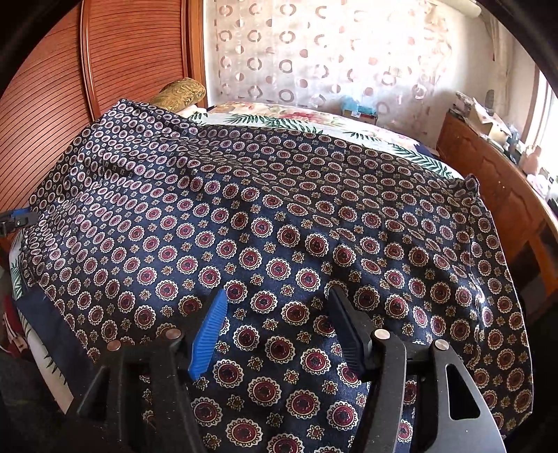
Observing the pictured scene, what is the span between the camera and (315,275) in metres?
0.11

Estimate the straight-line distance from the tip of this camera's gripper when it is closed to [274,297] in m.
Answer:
0.03

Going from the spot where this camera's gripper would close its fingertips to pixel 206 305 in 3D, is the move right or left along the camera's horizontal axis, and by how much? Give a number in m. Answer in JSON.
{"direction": "left", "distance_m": 0.031}

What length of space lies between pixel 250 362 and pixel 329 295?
0.152 ft

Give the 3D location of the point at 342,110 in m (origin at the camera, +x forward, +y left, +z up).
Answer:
(1.482, -0.524, 1.036)

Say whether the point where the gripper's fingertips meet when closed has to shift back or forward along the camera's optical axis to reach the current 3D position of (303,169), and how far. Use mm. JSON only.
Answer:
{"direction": "forward", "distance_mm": 44}

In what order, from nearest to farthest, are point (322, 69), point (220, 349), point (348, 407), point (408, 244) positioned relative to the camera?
point (348, 407), point (220, 349), point (408, 244), point (322, 69)

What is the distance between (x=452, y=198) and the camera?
150 millimetres

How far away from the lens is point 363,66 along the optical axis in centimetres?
125.5

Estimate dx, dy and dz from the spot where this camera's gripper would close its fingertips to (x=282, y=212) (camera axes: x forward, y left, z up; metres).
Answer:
(0.000, -0.002, 0.052)

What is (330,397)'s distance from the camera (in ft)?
0.22

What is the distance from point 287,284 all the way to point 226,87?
223.5 cm

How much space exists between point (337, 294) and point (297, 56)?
2.01 m

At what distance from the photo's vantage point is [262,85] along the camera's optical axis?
1.62 metres

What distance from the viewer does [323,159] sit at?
0.18 metres

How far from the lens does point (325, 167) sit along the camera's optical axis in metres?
0.18

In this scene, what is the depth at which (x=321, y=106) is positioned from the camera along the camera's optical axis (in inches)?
64.04

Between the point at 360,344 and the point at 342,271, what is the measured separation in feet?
0.16

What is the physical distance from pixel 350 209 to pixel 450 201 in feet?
0.35

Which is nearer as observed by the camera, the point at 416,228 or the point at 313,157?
the point at 416,228

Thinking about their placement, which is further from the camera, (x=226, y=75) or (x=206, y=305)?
(x=226, y=75)

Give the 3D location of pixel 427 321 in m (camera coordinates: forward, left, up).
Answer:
(0.086, -0.077, -0.043)

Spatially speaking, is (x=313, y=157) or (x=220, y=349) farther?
(x=313, y=157)

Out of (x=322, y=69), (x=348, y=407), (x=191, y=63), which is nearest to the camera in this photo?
(x=348, y=407)

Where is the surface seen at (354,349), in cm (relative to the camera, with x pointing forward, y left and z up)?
(6.6, -2.7, -3.9)

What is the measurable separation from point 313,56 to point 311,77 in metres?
0.21

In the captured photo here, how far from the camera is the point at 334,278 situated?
0.347ft
